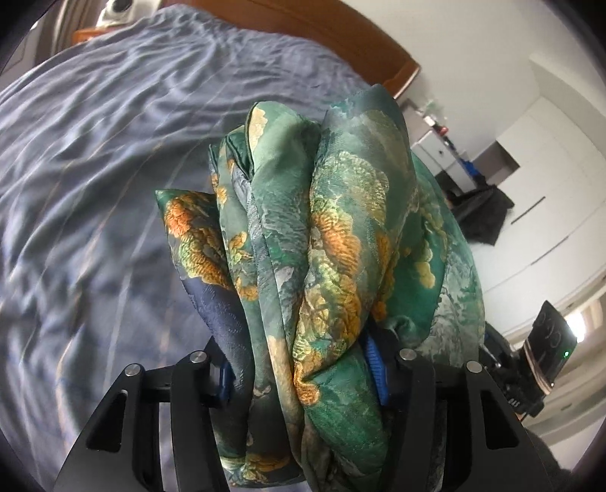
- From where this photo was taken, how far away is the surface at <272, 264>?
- 0.088 m.
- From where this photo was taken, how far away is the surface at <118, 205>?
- 0.198 m.
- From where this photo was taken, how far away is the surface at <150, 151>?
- 0.233 m.
